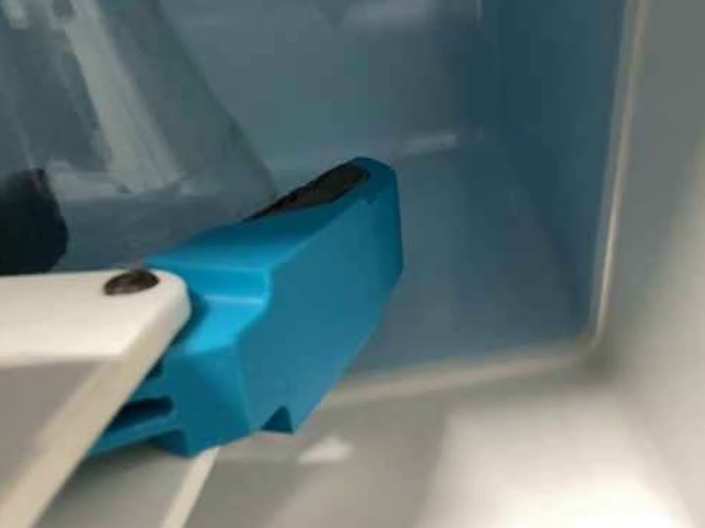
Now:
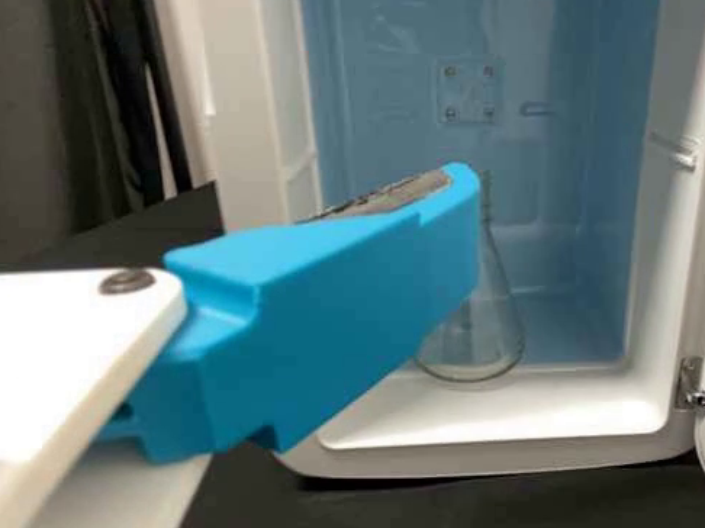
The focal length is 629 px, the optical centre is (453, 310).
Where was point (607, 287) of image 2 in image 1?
[548, 154]
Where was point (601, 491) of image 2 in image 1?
out of view
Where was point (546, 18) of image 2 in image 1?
out of view
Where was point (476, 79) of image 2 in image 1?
out of view
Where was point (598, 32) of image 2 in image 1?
out of view
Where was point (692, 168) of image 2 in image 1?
out of view
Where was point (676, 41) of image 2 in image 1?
out of view
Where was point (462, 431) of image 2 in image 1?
out of view
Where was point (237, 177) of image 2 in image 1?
out of view
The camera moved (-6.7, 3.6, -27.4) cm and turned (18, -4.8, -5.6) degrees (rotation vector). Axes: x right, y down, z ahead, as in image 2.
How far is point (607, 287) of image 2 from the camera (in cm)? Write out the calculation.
Match in image 1: (548, 154)
Lens distortion: small
Without the rotation = (548, 154) rotated by (-18, 4.8, 5.6) degrees = (605, 366)
Parallax in y = 366 - 287 = 79 px
Pixels from centre = 366 - 310 = 56 px
Depth = (focal length × move down - pixels from centre × move ahead) / parallax = (629 × 3.6 - 56 × (-27.4)) / 79 = (2264.4 - (-1534.4)) / 79 = 3798.8 / 79 = 48.1 cm
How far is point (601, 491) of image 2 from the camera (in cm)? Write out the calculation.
Match in image 1: out of view, so can't triangulate
Depth by eye ≈ 37.5 cm
